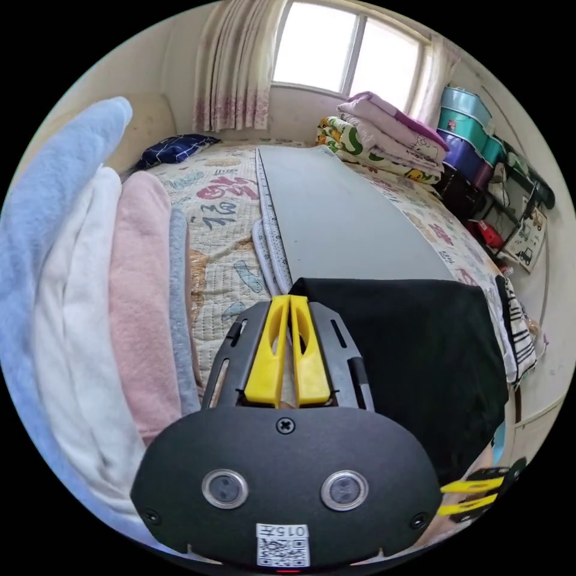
Question: How much distance separates the camera from the spot at (279, 239)?
Answer: 30.8 centimeters

Question: Of the two, the spot at (224, 209) and the spot at (266, 423), which is closest to the camera?
Answer: the spot at (266, 423)

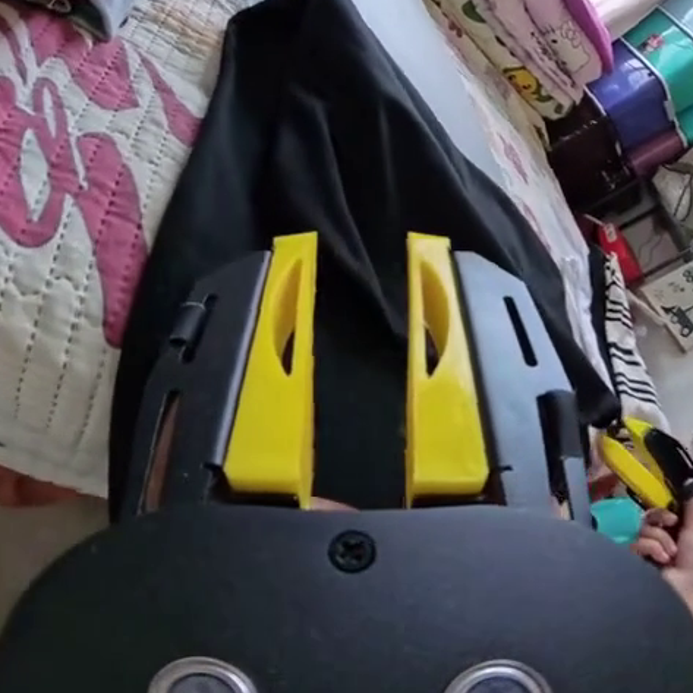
Question: How much distance separates the camera from the spot at (132, 391)?
Answer: 14.7 centimeters

Question: Of the two, the spot at (662, 391) and the spot at (494, 444), which is closest to the camera?
Answer: the spot at (494, 444)

